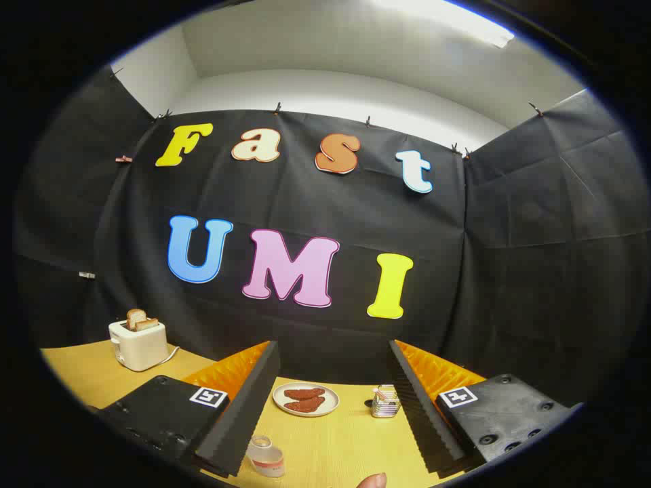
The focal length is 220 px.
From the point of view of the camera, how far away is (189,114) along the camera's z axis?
100.5cm

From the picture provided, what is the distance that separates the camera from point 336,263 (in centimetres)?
85.0

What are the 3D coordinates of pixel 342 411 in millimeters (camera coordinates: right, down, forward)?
(42, 571, 480)

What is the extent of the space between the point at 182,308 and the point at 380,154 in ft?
3.970

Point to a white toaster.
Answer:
[137, 344]

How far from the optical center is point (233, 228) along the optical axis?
0.862 meters

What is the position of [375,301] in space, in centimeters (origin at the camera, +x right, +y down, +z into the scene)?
(19.3, 25.6, 82.5)

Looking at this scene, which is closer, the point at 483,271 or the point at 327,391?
the point at 327,391

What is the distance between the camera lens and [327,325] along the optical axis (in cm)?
79.9

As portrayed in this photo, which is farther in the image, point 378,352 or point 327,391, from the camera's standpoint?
point 378,352

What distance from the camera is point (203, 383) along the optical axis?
0.248ft

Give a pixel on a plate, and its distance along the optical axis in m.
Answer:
(306, 398), 0.515 m

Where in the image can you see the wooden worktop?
(332, 447)

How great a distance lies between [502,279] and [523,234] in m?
0.216

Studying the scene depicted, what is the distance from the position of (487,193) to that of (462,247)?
0.322m

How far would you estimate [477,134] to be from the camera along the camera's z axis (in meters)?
1.302

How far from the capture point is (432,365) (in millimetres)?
95

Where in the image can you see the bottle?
(267, 457)

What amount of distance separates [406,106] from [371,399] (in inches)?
79.60

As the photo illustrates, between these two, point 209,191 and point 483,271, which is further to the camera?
point 209,191

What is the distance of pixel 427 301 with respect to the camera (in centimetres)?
82.9

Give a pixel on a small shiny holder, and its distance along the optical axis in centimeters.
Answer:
[385,402], 42.9 centimeters
